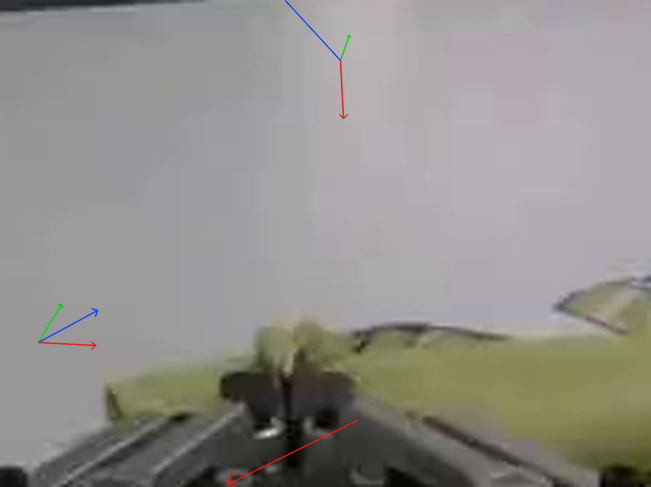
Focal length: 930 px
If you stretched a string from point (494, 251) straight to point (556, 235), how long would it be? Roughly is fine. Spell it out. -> twenty-nine millimetres
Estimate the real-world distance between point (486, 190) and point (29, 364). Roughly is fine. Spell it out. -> one hundred ninety-eight millimetres
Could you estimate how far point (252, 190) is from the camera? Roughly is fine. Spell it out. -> three hundred seventy-two millimetres
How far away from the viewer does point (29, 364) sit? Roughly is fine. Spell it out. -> two hundred seventy millimetres
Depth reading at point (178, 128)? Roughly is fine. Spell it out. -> four hundred sixteen millimetres
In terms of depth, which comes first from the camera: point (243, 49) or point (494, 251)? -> point (494, 251)
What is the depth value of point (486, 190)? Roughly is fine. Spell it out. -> three hundred eighty-five millimetres
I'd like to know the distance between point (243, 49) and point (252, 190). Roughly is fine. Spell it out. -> one hundred sixty-three millimetres
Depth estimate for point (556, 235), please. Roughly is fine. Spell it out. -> three hundred fifty-eight millimetres
